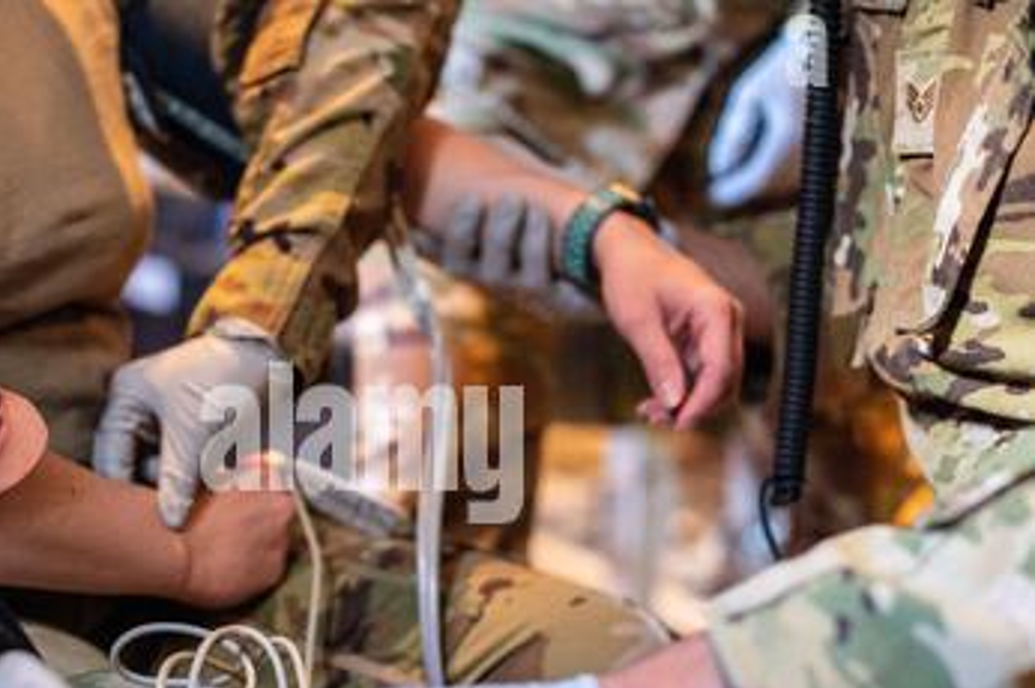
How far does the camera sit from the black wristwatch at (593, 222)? Somewhere near 1.538 meters.
